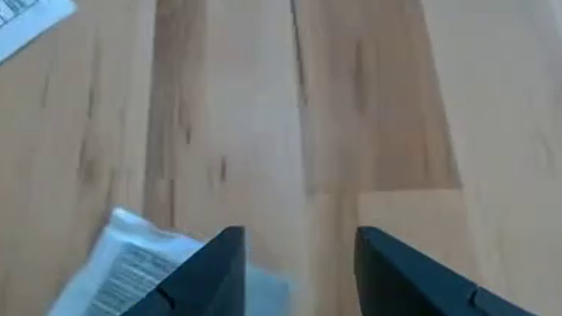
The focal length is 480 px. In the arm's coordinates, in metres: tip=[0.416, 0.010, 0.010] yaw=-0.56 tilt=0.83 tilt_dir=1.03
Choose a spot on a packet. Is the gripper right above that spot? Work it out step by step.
Packet: pixel (135, 272)
Going straight down, the gripper lands at: (298, 266)
Offset right in the picture: about -0.042 m
Offset up in the picture: about -0.003 m
Picture right, in the arm's axes = (cos(yaw), sin(yaw)) = (cos(-0.56), sin(-0.56)) = (0.847, -0.531)
Picture up, in the arm's axes = (-sin(yaw), cos(yaw)) = (0.531, 0.847)
Move = offset right * picture right + offset up * picture up = -0.042 * (0.847, -0.531) + (-0.003) * (0.531, 0.847) = (-0.037, 0.020) m
Target = tip + move = (0.416, 0.010) + (-0.037, 0.020) = (0.379, 0.030) m
Distance to move = sqrt((-0.037)^2 + 0.020^2) = 0.042 m
Lined up (within 0.02 m)? 0.042 >= 0.02, so no
